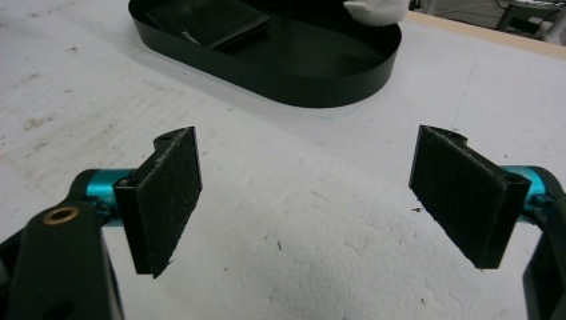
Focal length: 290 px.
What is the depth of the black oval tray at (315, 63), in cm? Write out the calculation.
Physical span ≈ 22.8 cm
Edges: (163, 54), (395, 54)
Span in pixels = 395 - 163 = 232 px
Depth = focal length * physical span / span in pixels = 290 * 22.8 / 232 = 28.5 cm
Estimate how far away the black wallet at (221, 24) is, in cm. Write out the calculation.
Physical span ≈ 11.8 cm
Edges: (155, 24), (266, 24)
Span in pixels = 266 - 155 = 111 px
Depth = focal length * physical span / span in pixels = 290 * 11.8 / 111 = 30.8 cm
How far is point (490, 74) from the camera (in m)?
0.269
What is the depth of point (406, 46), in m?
0.302
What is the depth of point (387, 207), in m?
0.181
